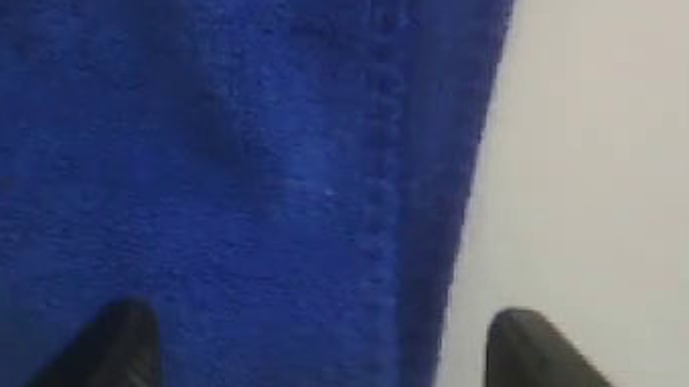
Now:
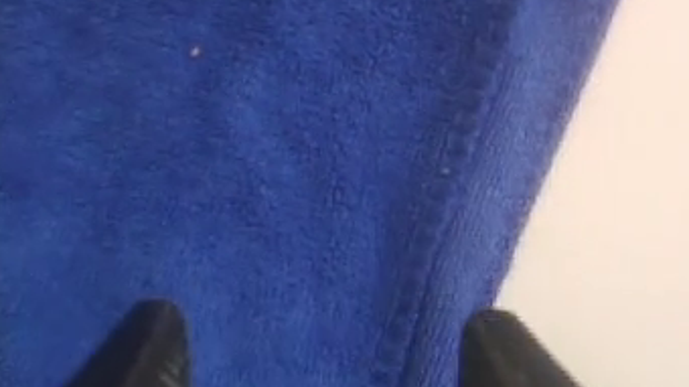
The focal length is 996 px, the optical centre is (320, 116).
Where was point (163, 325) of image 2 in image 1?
on the gripper
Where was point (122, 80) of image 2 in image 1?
out of view
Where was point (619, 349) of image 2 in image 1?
out of view
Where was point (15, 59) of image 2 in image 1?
out of view
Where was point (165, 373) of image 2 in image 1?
on the gripper
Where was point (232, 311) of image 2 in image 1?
out of view
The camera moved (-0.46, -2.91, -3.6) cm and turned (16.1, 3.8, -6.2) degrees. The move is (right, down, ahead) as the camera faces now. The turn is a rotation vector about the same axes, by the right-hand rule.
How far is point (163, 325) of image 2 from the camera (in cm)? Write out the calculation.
Same point in image 1: it moves with the camera, so can't triangulate
Depth by eye ≈ 10.8 cm
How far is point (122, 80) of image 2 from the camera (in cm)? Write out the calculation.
Same point in image 1: out of view, so can't triangulate
Depth by eye ≈ 20.6 cm
